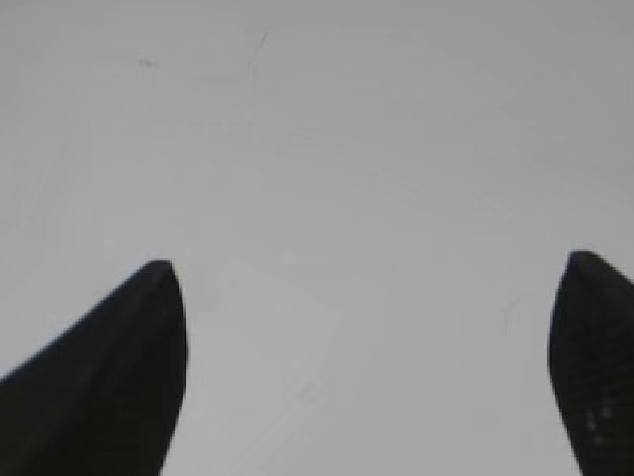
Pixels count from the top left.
Depth check: which is nearer the camera, the surface at (164, 321) or the surface at (190, 197)?
The surface at (164, 321)
Guess how far the surface at (463, 375) is from the lens.
32.9cm
Give me the range from the camera to the surface at (584, 323).
10.6cm
